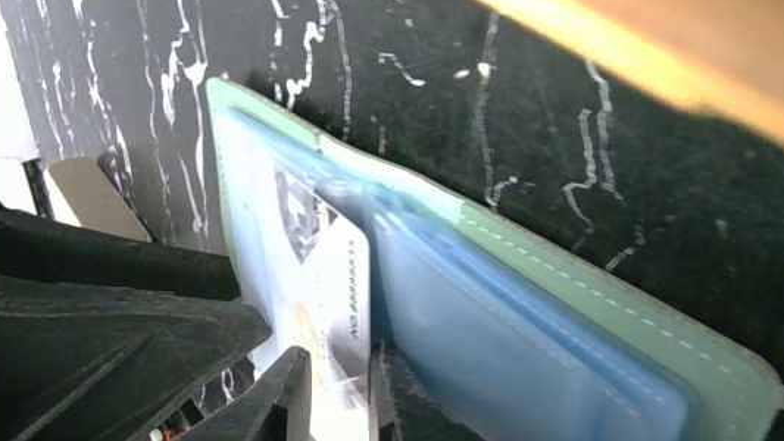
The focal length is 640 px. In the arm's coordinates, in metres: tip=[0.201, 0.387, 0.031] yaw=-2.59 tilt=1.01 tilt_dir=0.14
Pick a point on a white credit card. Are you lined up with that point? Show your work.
White credit card: pixel (303, 285)
Where the gripper would land, going straight down: (358, 351)
Error right in the image: about -0.026 m
Error up in the image: about 0.005 m
Image right, in the arm's axes = (cos(yaw), sin(yaw)) = (cos(-2.59), sin(-2.59)) = (-0.852, -0.524)
Image up, in the arm's axes = (-sin(yaw), cos(yaw)) = (0.524, -0.852)
Move = error right * image right + error up * image up = -0.026 * (-0.852, -0.524) + 0.005 * (0.524, -0.852) = (0.025, 0.009) m
Goal = tip + move = (0.201, 0.387) + (0.025, 0.009) = (0.226, 0.396) m
Distance to move = sqrt(0.025^2 + 0.009^2) = 0.027 m
Lined up (within 0.02 m)? 0.027 >= 0.02, so no
